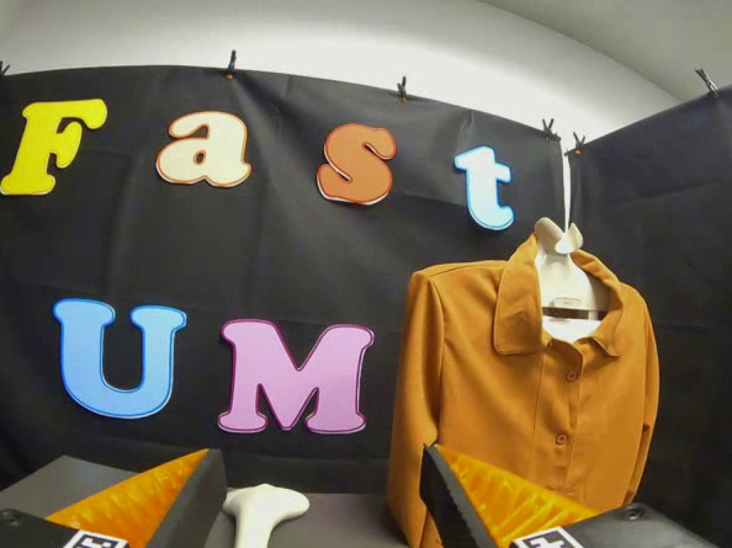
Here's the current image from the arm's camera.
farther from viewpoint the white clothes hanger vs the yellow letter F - The yellow letter F.
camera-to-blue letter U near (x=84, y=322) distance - 78.8 cm.
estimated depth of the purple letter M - 89.0 cm.
